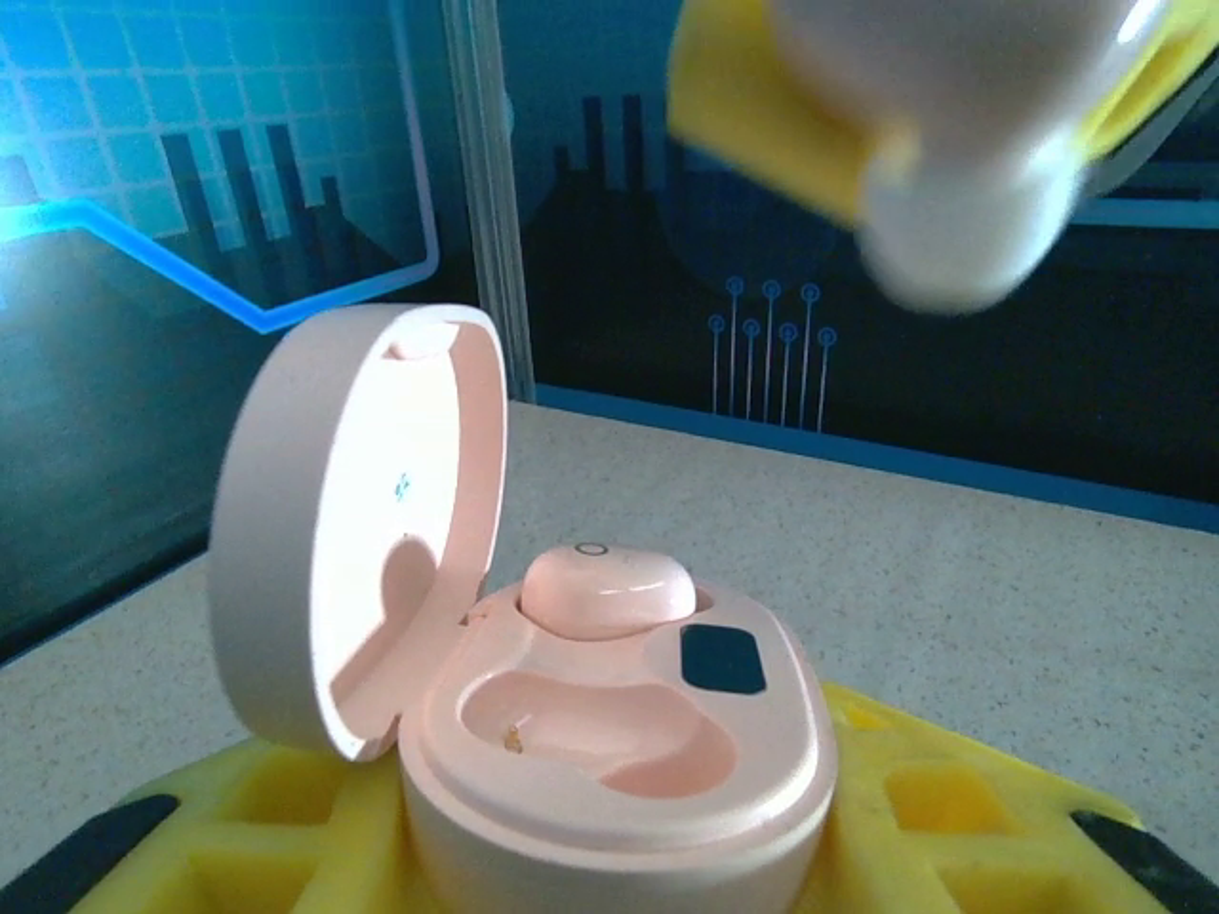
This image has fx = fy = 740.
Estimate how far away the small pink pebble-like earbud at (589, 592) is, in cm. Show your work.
Real size ≈ 2.0 cm
Edge pixels: (522, 592), (694, 592)
Apparent size = 694 - 522 = 172 px
Distance = focal length · real size / apparent size = 740 · 2.0 / 172 = 8.6 cm
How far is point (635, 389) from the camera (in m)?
0.815
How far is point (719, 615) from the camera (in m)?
0.087
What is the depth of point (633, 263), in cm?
75.1
